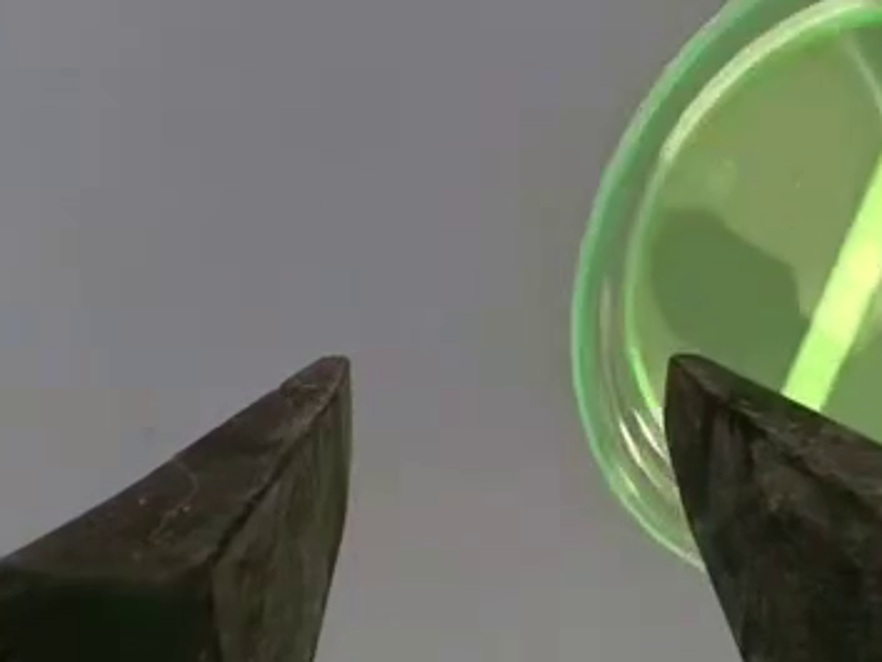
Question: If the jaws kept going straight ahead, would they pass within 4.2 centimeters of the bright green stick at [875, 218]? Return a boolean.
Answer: false

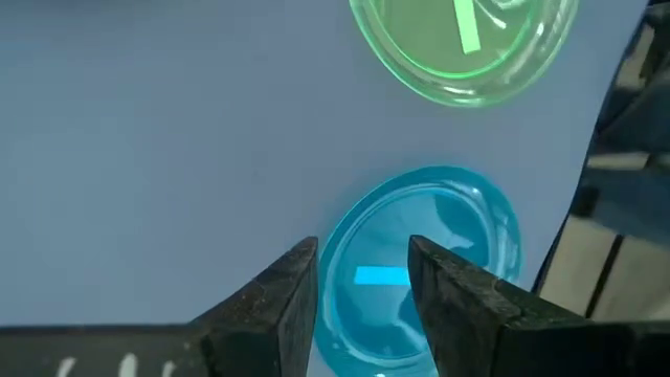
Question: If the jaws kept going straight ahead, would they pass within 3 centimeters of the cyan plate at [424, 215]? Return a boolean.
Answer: false

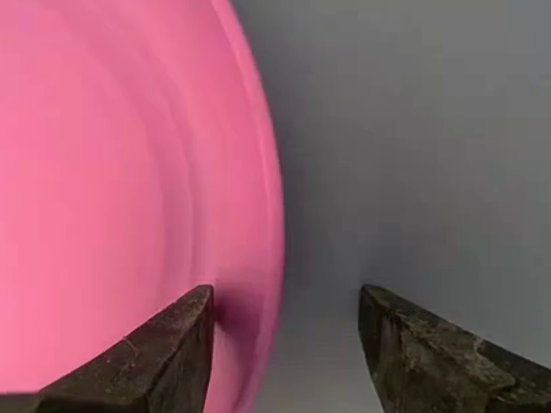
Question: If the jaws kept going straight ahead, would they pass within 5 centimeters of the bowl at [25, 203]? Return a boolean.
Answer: false

